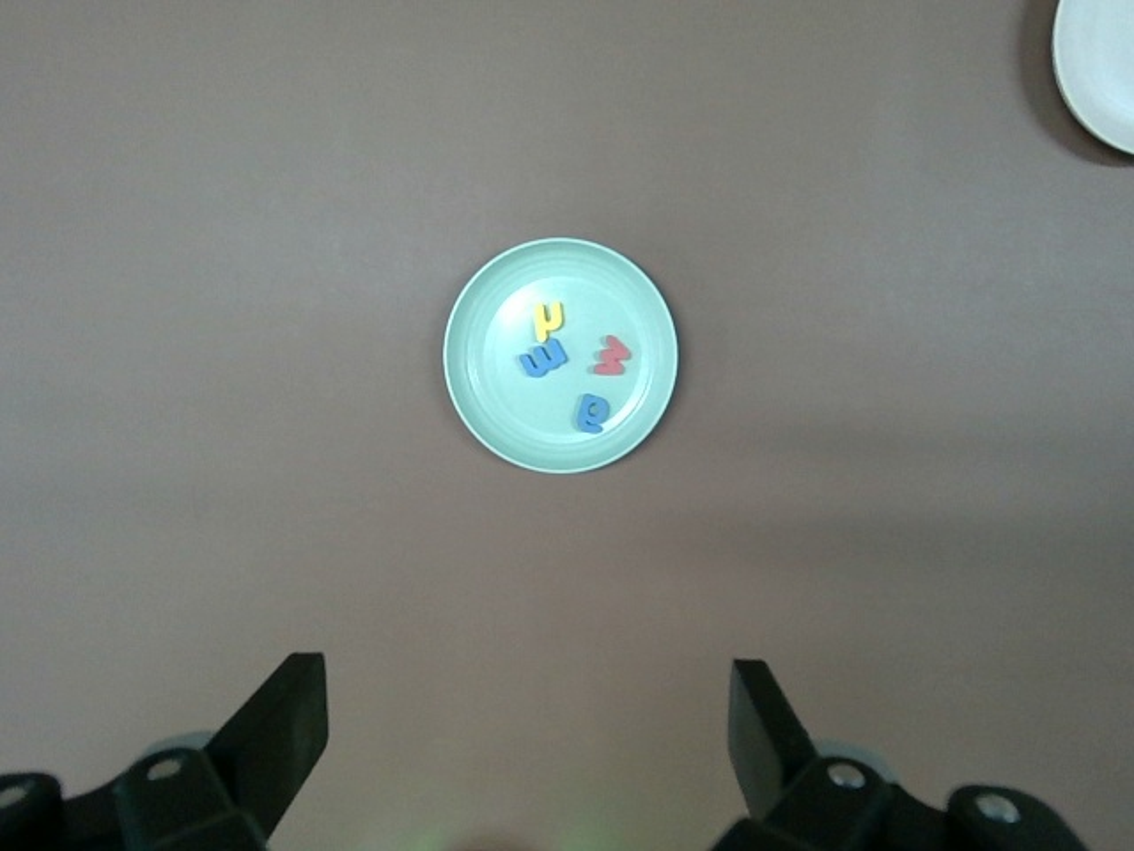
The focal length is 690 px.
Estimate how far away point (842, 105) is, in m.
0.57
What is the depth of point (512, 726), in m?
0.67
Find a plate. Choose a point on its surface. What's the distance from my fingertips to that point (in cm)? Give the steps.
Where the fingertips would meet: at (529, 692), depth: about 16.4 cm
Plate: at (560, 337), depth: about 60.3 cm
Ahead = object depth - fingertip depth = 60.3 - 16.4 = 43.9 cm
Right of the fingertips: about 0.0 cm
Down from the fingertips: about -14.6 cm
Straight-line distance = sqrt(ahead^2 + right^2 + down^2) = sqrt(43.9^2 + 0.0^2 + (-14.6)^2) = 46.3 cm
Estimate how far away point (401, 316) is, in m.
0.61
